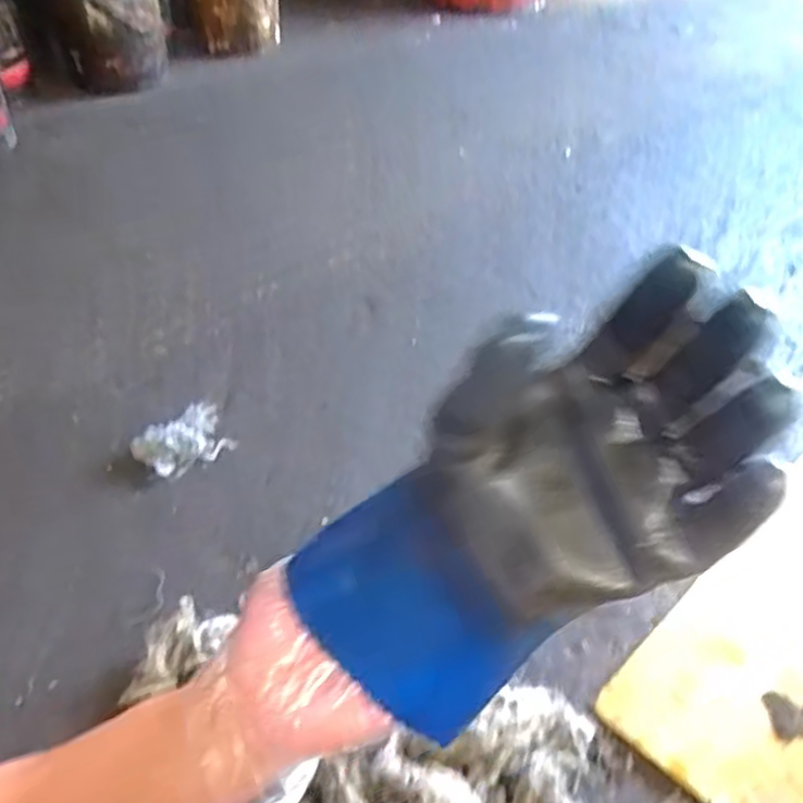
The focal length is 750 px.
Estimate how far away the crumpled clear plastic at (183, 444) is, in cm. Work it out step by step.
Endpoints: (133, 458), (218, 413)
Real span ~ 14.9 cm
Span in the image = sqrt((218 - 133)**2 + (458 - 413)**2) = 96 px
Distance = focal length * real span / span in the image = 750 * 14.9 / 96 = 116.4 cm
